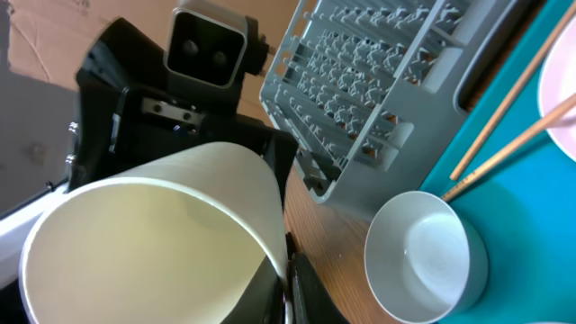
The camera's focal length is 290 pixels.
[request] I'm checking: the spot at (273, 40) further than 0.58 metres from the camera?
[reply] Yes.
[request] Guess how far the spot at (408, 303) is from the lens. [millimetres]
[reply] 289 millimetres.
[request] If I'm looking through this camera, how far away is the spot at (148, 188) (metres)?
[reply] 0.117 metres.
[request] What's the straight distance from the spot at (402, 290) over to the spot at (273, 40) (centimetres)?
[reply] 70.0 centimetres.
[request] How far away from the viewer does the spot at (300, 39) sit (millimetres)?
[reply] 701 millimetres.
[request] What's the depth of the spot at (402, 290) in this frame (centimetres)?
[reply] 30.3 centimetres.
